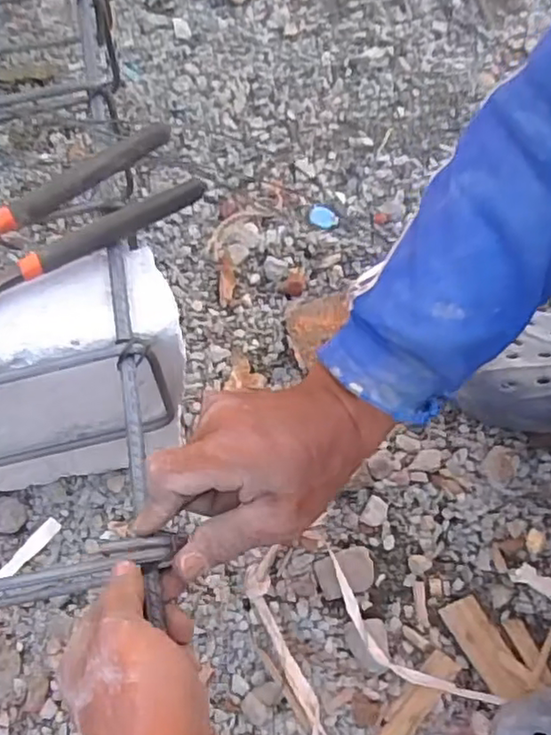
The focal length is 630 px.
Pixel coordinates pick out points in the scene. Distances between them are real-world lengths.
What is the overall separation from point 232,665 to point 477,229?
36.4cm

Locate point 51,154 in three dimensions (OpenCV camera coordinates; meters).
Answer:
(-0.260, -0.236, 0.745)

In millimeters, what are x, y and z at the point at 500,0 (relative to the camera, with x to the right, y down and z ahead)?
(259, -424, 871)

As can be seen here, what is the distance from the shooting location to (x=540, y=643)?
50.2 centimetres

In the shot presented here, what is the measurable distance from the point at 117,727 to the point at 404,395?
20.9 cm

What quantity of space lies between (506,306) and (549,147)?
0.07 m

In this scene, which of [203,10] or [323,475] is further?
[203,10]

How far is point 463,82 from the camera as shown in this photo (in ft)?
2.63

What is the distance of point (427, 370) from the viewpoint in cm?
33.4

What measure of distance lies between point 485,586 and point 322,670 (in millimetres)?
152

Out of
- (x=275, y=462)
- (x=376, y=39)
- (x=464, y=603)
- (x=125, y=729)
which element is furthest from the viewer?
(x=376, y=39)

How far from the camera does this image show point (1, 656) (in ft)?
1.50

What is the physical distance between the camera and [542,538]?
0.54 m

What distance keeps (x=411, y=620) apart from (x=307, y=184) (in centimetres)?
46.9

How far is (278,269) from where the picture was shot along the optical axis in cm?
67.3

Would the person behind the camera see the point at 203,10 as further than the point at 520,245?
Yes

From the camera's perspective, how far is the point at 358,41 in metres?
0.84

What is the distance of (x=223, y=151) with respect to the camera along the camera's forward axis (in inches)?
29.67

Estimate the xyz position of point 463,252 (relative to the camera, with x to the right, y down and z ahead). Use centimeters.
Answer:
(8.5, -5.0, 32.2)

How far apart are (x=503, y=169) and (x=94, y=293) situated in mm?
240

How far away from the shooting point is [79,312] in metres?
0.40

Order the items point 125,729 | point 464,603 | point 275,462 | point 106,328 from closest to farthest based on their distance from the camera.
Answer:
point 125,729 → point 275,462 → point 106,328 → point 464,603
